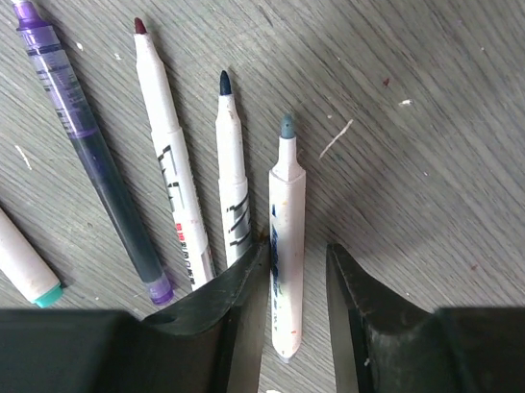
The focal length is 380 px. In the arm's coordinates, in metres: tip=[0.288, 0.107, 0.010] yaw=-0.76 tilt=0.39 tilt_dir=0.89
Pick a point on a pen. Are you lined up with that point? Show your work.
Pen: pixel (45, 52)
Where the gripper would land: (297, 250)
Offset right in the image ≈ -0.075 m
Offset up in the image ≈ 0.074 m
Image right, in the arm's axes = (cos(yaw), sin(yaw)) = (cos(-0.76), sin(-0.76)) = (0.725, -0.689)
Image up, in the arm's axes = (-sin(yaw), cos(yaw)) = (0.689, 0.725)
Move = offset right * image right + offset up * image up = -0.075 * (0.725, -0.689) + 0.074 * (0.689, 0.725) = (-0.003, 0.105) m
Target = tip + move = (0.288, 0.107) + (-0.003, 0.105) = (0.285, 0.212) m
Length of the move = sqrt((-0.003)^2 + 0.105^2) = 0.105 m
Lined up (within 0.02 m)? 0.105 >= 0.02, so no
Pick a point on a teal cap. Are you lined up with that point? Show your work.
Teal cap: pixel (48, 299)
Where the gripper would land: (297, 250)
Offset right in the image ≈ -0.109 m
Offset up in the image ≈ -0.026 m
Image right, in the arm's axes = (cos(yaw), sin(yaw)) = (cos(-0.76), sin(-0.76)) = (0.725, -0.689)
Image up, in the arm's axes = (-sin(yaw), cos(yaw)) = (0.689, 0.725)
Move = offset right * image right + offset up * image up = -0.109 * (0.725, -0.689) + (-0.026) * (0.689, 0.725) = (-0.097, 0.056) m
Target = tip + move = (0.288, 0.107) + (-0.097, 0.056) = (0.191, 0.163) m
Length of the move = sqrt((-0.097)^2 + 0.056^2) = 0.112 m
Lined up (within 0.02 m)? 0.112 >= 0.02, so no
